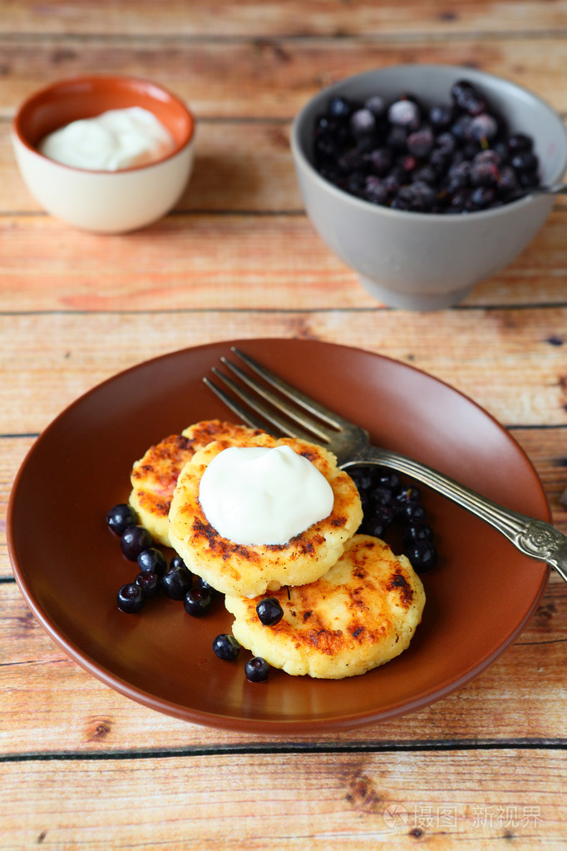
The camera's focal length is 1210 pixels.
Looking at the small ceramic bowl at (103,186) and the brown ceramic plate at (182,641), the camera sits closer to the brown ceramic plate.
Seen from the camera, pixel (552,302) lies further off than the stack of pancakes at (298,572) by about 21.0 cm.
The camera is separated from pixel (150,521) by 47.5 cm.
